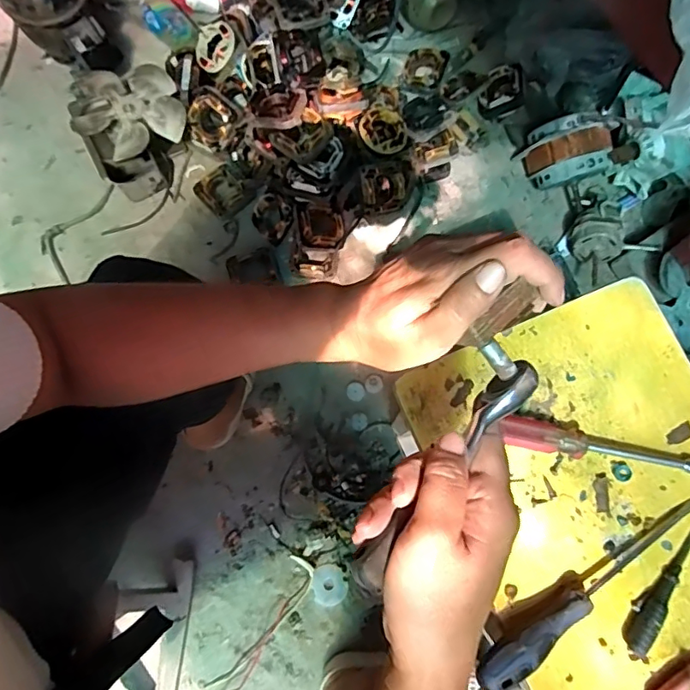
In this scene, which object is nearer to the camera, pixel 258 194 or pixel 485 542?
pixel 485 542

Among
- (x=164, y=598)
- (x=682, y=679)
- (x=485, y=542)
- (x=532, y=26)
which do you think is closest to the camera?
(x=485, y=542)

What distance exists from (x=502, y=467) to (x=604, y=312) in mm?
229

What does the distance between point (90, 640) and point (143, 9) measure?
100.9 centimetres

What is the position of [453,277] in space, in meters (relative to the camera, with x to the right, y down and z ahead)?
(0.059, -0.036, 0.285)

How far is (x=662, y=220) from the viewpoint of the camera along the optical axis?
90.2 centimetres

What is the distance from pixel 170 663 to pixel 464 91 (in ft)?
3.47

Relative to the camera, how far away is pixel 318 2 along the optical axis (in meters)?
0.85

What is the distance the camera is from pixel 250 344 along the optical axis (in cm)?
34.5

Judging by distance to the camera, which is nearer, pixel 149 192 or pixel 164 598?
pixel 164 598

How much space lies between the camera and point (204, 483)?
2.729 ft

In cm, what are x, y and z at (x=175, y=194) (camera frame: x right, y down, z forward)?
(-30.0, -26.6, 95.3)

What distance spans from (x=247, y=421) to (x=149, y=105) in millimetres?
554

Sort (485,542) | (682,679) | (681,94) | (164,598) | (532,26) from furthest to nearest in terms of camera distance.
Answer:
(532,26)
(164,598)
(682,679)
(681,94)
(485,542)

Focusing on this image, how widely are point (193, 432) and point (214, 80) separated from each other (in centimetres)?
58.0

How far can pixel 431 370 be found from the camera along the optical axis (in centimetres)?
43.4

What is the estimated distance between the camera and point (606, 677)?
14.70 inches

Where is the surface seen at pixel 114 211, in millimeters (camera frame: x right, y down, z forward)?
(-401, -231, 936)

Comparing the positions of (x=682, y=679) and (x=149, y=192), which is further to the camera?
(x=149, y=192)

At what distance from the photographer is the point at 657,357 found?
42.5 cm

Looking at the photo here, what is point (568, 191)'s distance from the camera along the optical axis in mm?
928

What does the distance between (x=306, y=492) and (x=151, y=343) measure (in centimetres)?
53.5

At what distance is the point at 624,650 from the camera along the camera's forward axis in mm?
379
